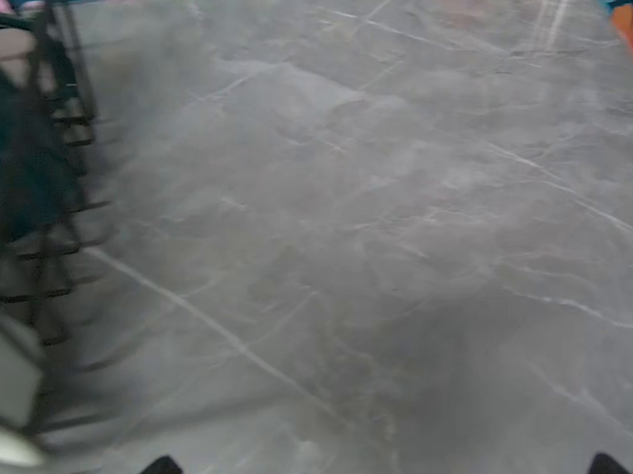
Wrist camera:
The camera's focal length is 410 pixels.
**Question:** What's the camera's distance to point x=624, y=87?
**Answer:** 28.6 cm.

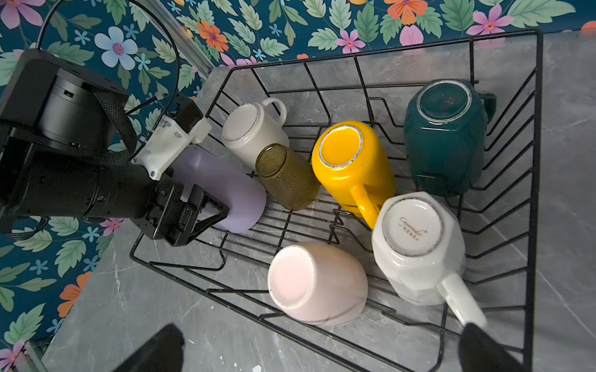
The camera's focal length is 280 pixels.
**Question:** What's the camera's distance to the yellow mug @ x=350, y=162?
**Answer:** 28.2 cm.

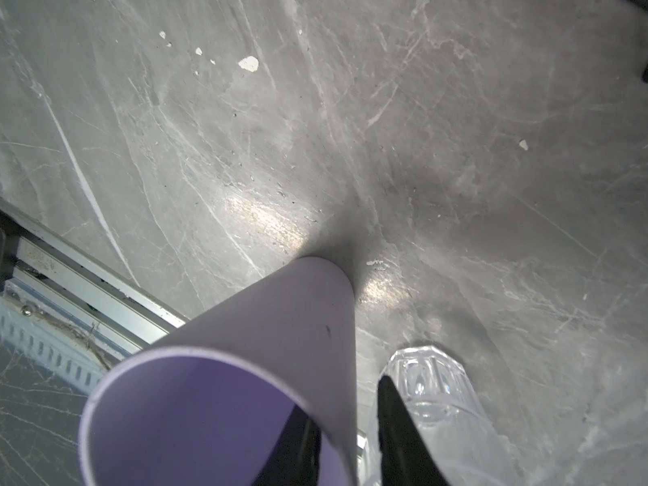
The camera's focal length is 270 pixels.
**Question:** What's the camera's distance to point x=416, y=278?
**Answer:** 18.4 cm.

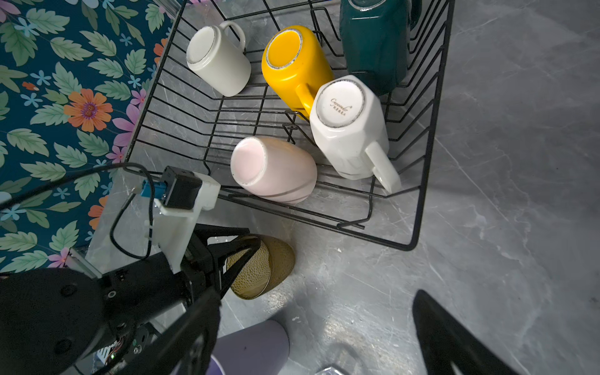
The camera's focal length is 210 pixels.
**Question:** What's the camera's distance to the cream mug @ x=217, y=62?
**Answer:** 35.5 cm.

